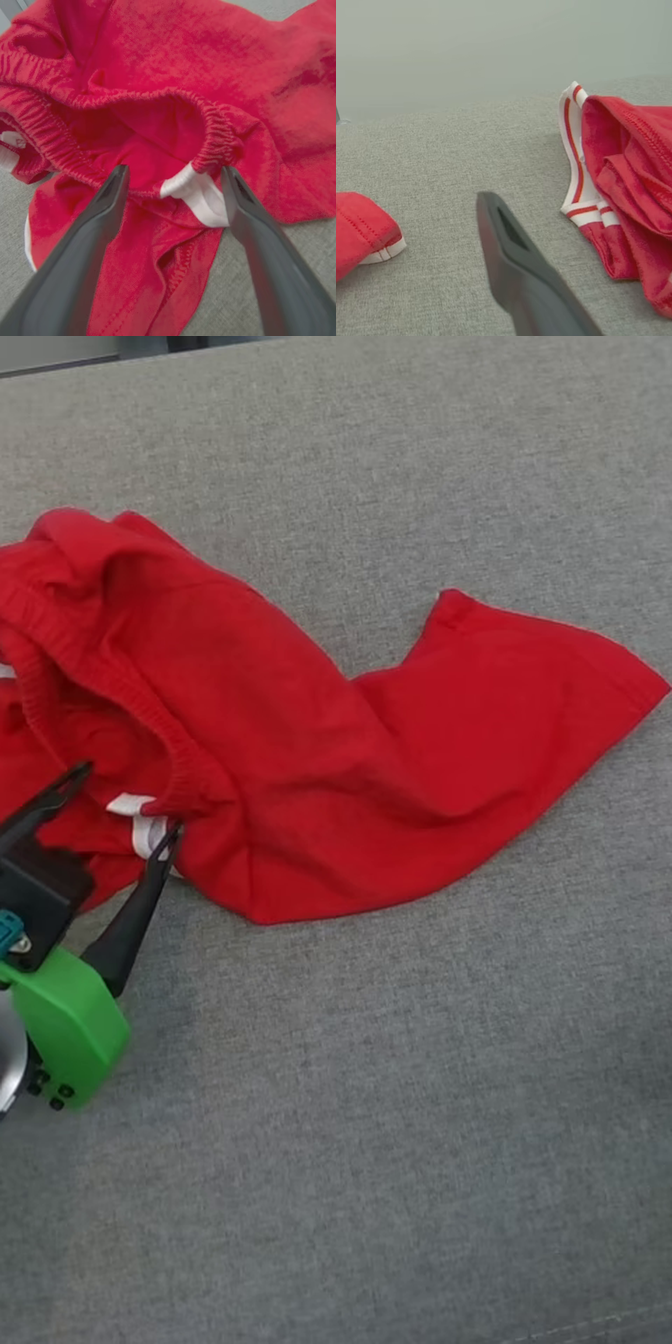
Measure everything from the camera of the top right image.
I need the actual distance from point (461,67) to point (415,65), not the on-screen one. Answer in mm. 83 mm
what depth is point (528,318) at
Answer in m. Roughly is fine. 0.08 m
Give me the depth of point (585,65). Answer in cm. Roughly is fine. 72 cm
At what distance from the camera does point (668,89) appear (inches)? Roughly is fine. 16 in
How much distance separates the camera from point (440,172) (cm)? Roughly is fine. 28 cm
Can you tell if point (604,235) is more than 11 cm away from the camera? Yes
